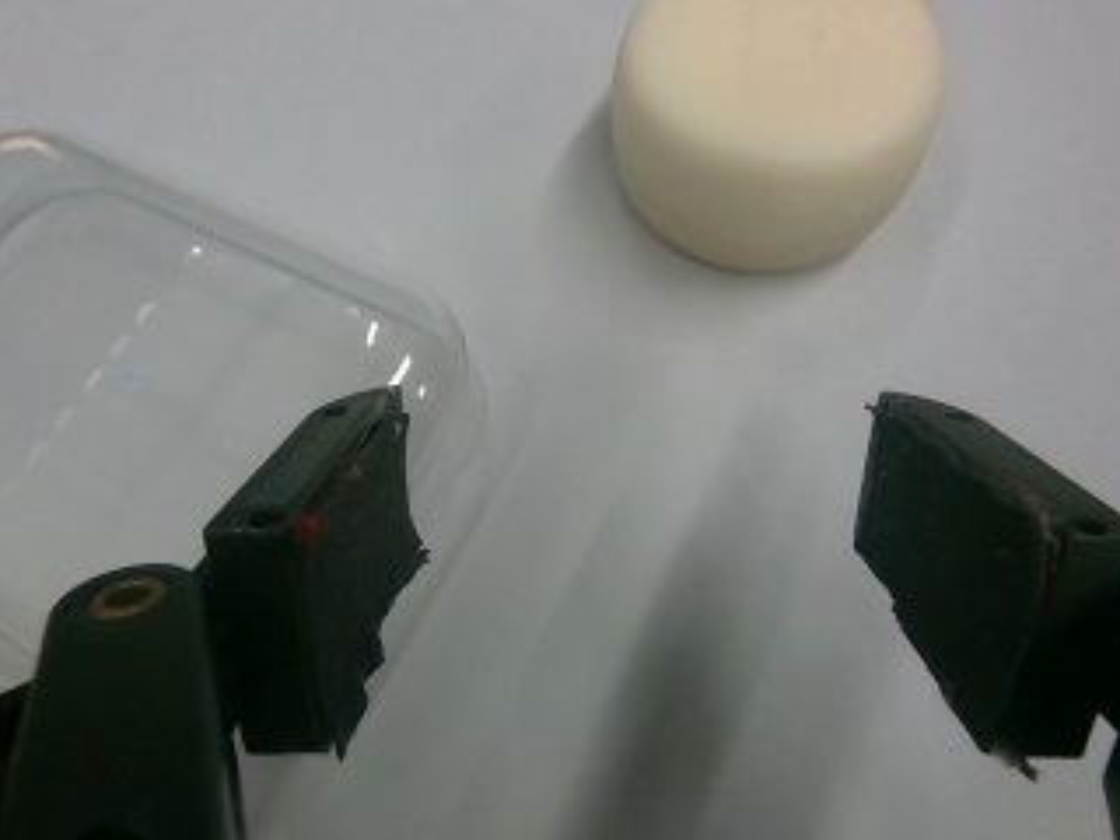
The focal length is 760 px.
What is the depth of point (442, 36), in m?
0.20
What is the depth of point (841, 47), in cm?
14.3
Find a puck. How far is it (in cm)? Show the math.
Position in the image: (778, 120)
Opposite edges: (614, 136), (932, 136)
Apparent size = 932 - 614 = 318 px
True size: about 6.0 cm
Depth = focal length * true size / apparent size = 760 * 6.0 / 318 = 14.3 cm
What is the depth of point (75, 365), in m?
0.17
